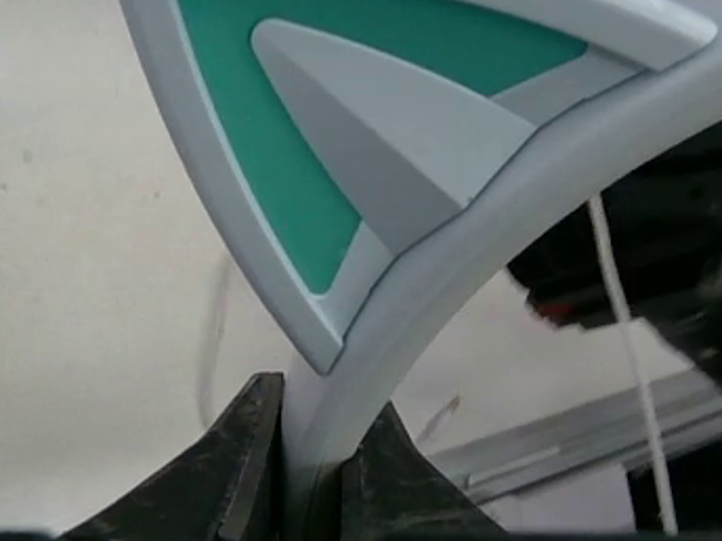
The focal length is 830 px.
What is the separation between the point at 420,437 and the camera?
1.596 ft

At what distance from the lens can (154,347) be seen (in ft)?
1.383

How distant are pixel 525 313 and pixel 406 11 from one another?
0.478 metres

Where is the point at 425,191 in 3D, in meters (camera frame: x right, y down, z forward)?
(0.006, -0.008, 0.080)

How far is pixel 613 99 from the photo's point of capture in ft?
0.244

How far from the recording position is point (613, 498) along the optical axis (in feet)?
1.783

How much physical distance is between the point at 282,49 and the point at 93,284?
1.190 feet

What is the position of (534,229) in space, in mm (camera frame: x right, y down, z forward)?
(17, -4, 81)

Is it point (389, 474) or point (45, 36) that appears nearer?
point (389, 474)

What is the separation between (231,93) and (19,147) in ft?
1.206

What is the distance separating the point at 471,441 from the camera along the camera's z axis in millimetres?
502

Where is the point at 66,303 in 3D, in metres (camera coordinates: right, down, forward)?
(-0.146, 0.016, 0.405)

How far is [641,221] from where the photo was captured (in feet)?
1.009

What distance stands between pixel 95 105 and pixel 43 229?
7.1 cm

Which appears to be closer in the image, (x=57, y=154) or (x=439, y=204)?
(x=439, y=204)

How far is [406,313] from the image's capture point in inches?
3.41

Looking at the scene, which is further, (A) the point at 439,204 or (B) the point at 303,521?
(B) the point at 303,521

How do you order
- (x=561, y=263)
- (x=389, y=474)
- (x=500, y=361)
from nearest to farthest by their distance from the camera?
(x=389, y=474) → (x=561, y=263) → (x=500, y=361)

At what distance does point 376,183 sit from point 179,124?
1.9cm

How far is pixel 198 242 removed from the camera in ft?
1.447

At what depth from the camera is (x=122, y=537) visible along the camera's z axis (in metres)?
0.076

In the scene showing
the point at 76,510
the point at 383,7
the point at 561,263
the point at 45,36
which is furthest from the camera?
the point at 45,36

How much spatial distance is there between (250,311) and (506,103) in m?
0.382
